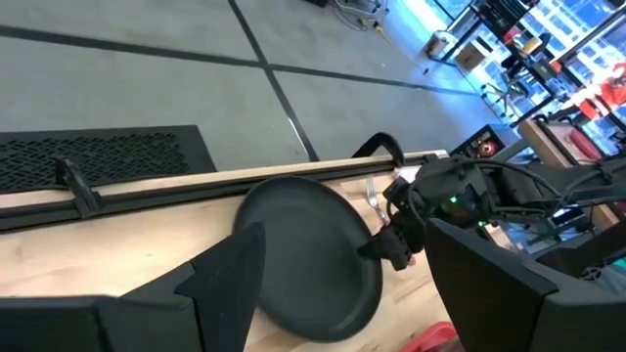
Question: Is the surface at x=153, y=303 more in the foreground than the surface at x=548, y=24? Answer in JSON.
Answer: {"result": true}

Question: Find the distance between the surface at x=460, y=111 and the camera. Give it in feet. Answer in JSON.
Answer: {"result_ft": 13.4}

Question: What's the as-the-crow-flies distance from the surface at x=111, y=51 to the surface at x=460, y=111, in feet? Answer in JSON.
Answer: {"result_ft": 12.6}

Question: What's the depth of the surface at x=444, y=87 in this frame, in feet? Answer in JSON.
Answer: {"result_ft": 14.2}

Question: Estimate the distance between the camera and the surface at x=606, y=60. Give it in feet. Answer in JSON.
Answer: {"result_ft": 12.9}

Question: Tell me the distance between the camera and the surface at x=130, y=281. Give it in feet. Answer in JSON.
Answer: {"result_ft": 1.2}

